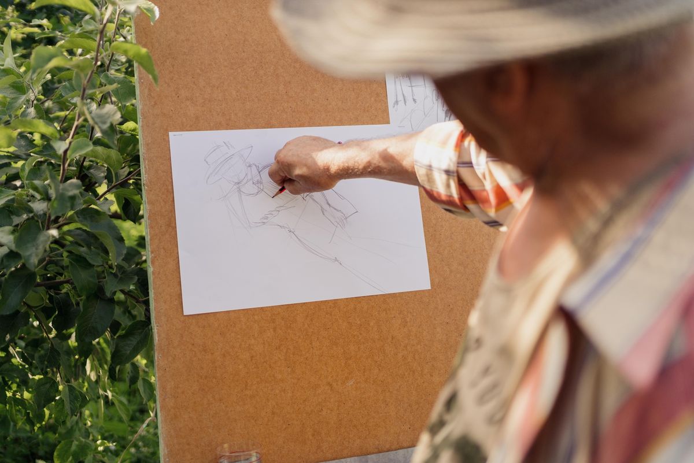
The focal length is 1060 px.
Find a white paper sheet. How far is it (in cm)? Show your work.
Pixel: (290, 225)
Edge pixels: (177, 237), (417, 194)
Apparent size = sqrt((417 - 177)^2 + (237 - 194)^2) = 244 px
Actual size ≈ 29.5 cm
Depth = focal length * actual size / apparent size = 1060 * 29.5 / 244 = 128.2 cm
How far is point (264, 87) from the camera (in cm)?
131.0
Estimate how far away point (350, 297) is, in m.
1.298
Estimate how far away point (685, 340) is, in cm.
73.5
